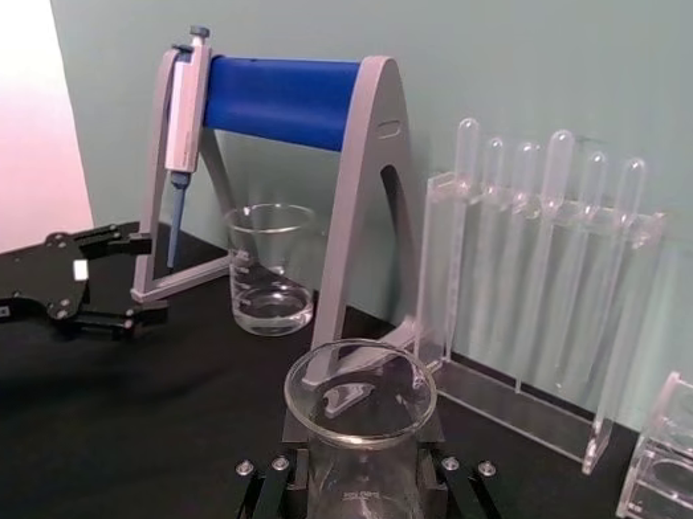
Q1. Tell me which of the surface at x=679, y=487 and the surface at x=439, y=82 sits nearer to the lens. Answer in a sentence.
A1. Of the surface at x=679, y=487 and the surface at x=439, y=82, the one in front from the camera's view is the surface at x=679, y=487.

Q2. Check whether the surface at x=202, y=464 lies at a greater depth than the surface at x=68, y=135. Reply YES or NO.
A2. NO

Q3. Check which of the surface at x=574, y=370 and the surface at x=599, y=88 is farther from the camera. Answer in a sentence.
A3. Between the surface at x=574, y=370 and the surface at x=599, y=88, the more distant from the lens is the surface at x=574, y=370.

